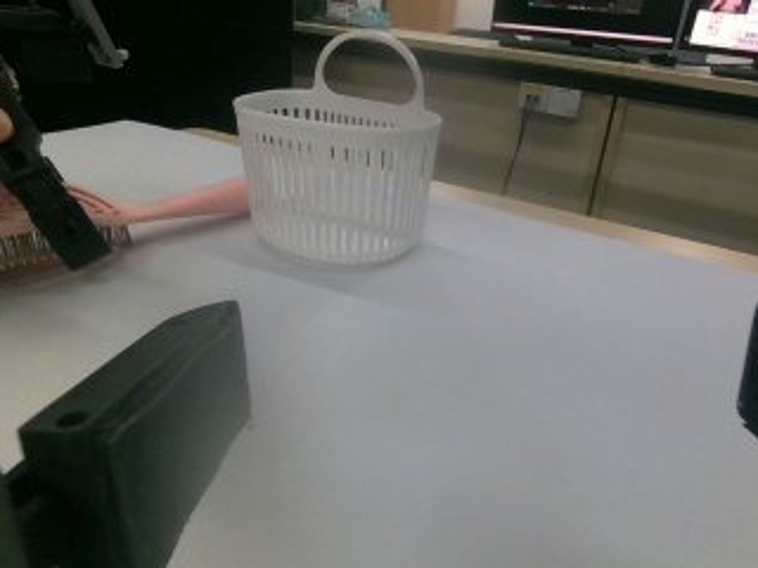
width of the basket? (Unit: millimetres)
approx. 128 mm
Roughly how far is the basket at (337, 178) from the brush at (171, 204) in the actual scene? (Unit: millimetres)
approx. 131 mm
